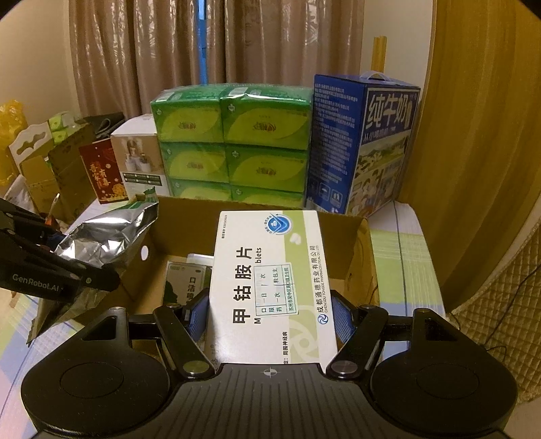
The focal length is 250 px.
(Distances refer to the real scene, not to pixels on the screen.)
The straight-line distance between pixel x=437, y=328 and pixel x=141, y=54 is 1645 millimetres.
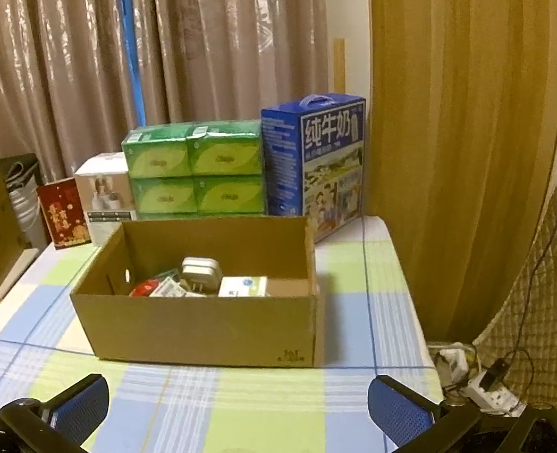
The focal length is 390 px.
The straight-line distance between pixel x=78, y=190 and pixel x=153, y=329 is 441 millimetres.
